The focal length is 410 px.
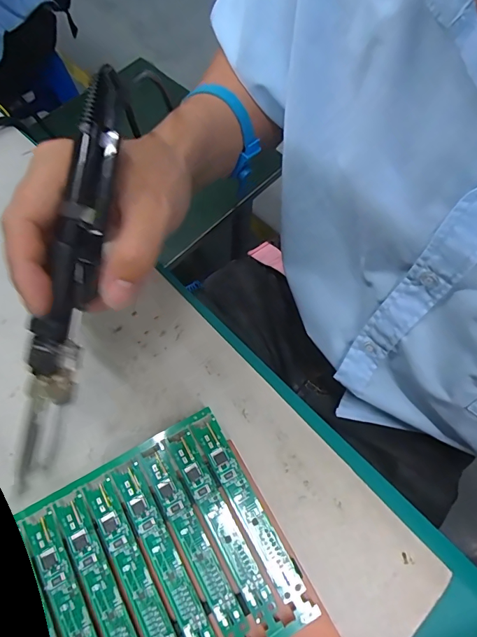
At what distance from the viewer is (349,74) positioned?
25.2 centimetres

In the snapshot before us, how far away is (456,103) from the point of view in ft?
0.667

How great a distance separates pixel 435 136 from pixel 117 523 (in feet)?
0.893

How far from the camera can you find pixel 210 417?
245mm

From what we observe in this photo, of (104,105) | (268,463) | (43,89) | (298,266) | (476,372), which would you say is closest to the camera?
(104,105)

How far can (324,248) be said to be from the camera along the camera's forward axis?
360 mm

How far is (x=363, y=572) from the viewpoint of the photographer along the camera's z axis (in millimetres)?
226

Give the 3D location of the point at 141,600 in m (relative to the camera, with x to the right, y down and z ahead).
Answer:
(-0.049, 0.144, 0.209)

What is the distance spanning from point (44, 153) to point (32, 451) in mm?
148

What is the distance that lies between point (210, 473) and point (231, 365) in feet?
0.234

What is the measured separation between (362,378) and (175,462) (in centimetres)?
20.8

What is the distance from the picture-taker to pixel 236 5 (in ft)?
1.096

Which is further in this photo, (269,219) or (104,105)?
(269,219)

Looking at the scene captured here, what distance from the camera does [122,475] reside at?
0.758 feet

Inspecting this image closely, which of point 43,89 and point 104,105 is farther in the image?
point 43,89

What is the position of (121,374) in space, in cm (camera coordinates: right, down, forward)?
(-7.7, 3.7, 26.9)

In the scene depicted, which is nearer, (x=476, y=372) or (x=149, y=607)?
(x=149, y=607)

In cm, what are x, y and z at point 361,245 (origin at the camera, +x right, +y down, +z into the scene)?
(9.7, -5.8, 32.3)

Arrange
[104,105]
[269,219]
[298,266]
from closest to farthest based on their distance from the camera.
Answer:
[104,105] → [298,266] → [269,219]

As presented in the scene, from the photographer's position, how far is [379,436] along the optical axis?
17.52 inches

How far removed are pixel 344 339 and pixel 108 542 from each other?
253 millimetres

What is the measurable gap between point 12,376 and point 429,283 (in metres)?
0.290

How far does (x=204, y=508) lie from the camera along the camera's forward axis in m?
0.228
